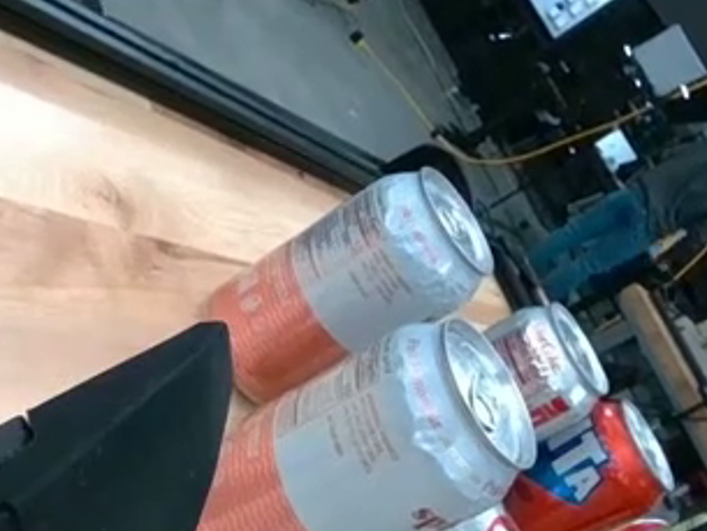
How far off is the spot at x=633, y=511 from whoever took this picture? Tell me briefly.
Answer: Approximately 0.4m.
Check whether the distance from the camera to the spot at x=325, y=175 is below 0.26m. Answer yes or no.
Answer: no
What's nearer the camera in this picture, the spot at x=467, y=8 or the spot at x=209, y=5? Answer in a sentence.
Answer: The nearer one is the spot at x=209, y=5.
Tell me the distance between the camera and the spot at x=483, y=47. Tell me briefly.
Answer: About 3.6m from the camera.
At what distance from the camera does the spot at x=522, y=170 appear? Tell me briefly.
Answer: Around 3.5m.
In this picture, how far from the camera is the spot at x=323, y=311? Tell me briefly.
Answer: Around 0.3m.
The spot at x=483, y=47 from the spot at x=325, y=175, distance? Tell me briefly.
Answer: Around 3.3m, point to point.
